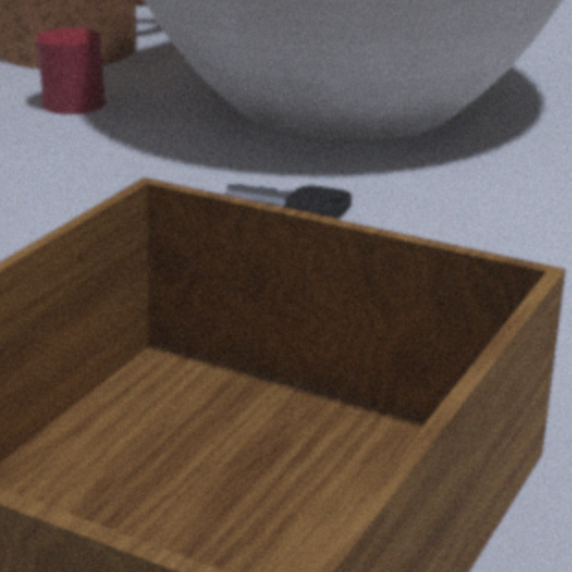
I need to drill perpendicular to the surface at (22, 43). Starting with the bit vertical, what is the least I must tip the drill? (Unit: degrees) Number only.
87
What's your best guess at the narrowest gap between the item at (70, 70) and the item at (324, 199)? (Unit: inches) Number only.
4.3
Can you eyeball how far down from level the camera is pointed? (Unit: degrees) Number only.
27
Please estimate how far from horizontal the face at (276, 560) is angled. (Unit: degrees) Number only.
0
